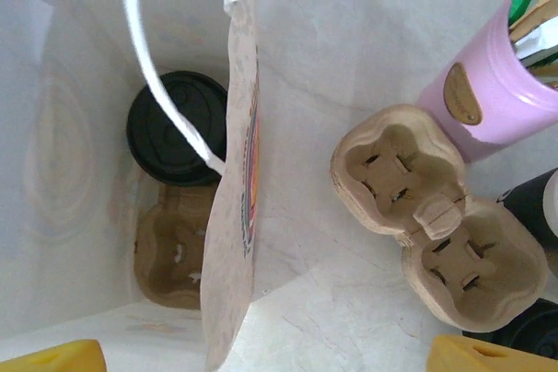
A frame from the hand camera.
Prompt: If the takeout coffee @ x=160, y=147 must end up exactly halfway across the photo, which way does it travel, left or right?
Response: Right.

Prompt: If the robot must leave behind whichever item appears nearer the bottom of the photo, which of the takeout coffee @ x=160, y=147 or the brown pulp carrier @ x=173, y=253 does it take?
Response: The takeout coffee.

Prompt: Which edge of the photo, right or left, is the takeout coffee @ x=160, y=147 nearer to?
Response: Left.

